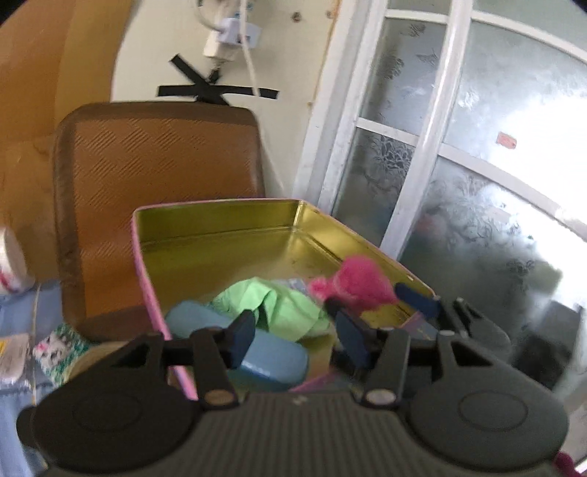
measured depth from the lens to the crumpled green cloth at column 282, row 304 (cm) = 30
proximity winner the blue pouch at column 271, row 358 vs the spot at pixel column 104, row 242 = blue pouch at column 271, row 358
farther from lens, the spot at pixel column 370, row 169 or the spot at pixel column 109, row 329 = spot at pixel column 370, row 169
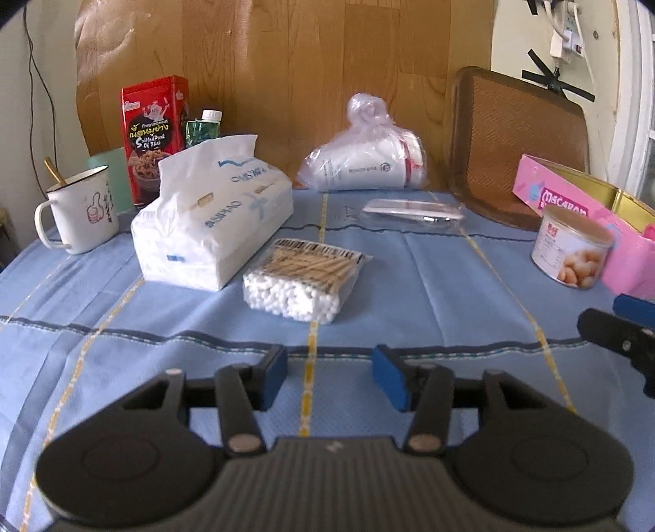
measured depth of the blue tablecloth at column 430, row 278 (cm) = 23
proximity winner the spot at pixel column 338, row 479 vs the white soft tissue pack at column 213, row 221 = spot at pixel column 338, row 479
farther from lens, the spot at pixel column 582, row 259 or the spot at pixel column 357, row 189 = spot at pixel column 357, row 189
